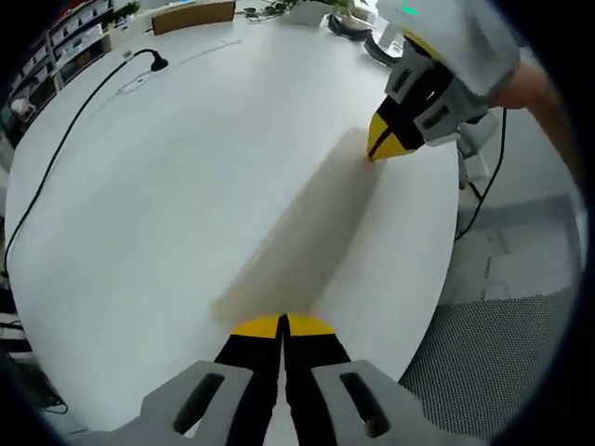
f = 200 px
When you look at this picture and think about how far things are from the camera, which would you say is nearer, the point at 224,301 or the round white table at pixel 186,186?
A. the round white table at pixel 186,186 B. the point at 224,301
B
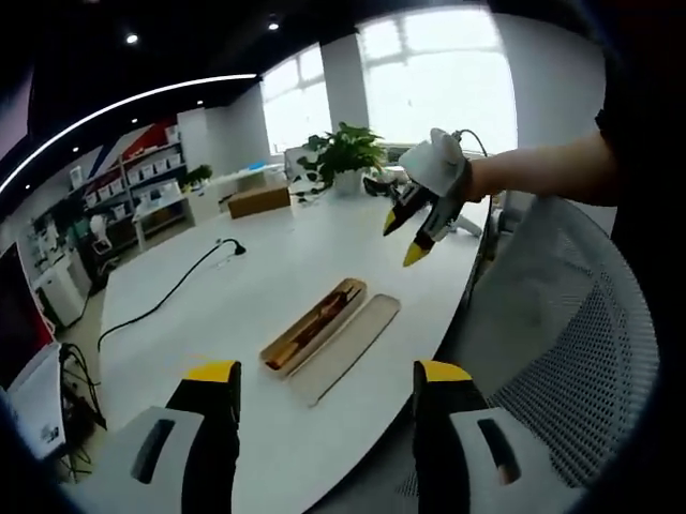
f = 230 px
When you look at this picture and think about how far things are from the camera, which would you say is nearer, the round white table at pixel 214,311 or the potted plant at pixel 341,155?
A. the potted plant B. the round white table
B
